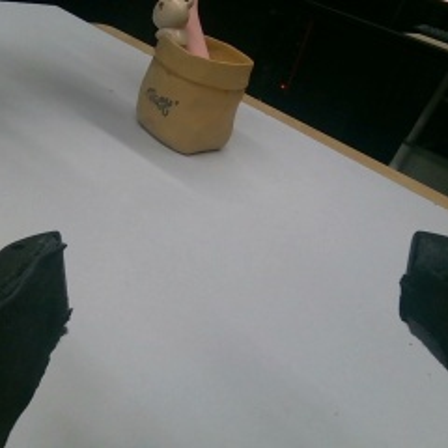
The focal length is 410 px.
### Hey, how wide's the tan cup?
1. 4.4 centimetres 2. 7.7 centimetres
2.

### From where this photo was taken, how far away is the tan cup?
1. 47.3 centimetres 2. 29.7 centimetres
2.

